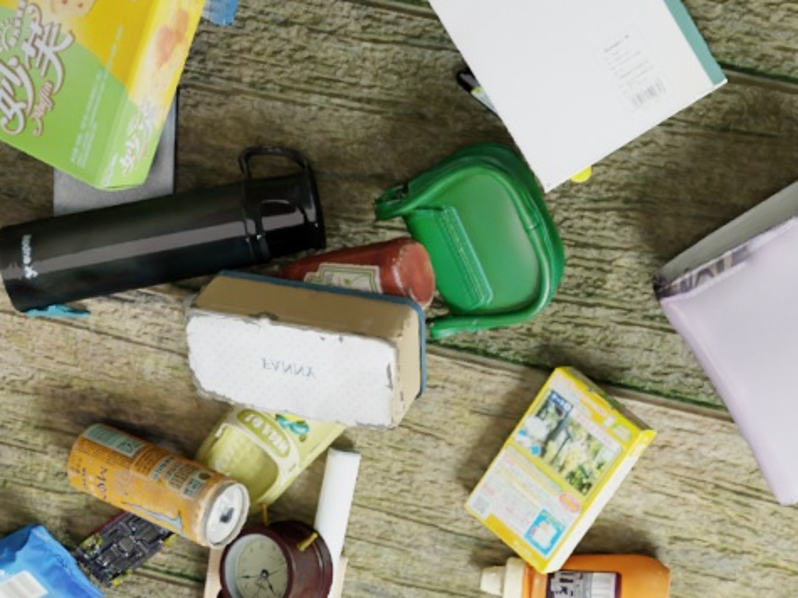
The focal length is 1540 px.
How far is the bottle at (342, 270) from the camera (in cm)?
116.5
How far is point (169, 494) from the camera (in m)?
1.201
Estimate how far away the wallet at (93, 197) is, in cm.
119.7
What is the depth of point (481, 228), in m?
1.112
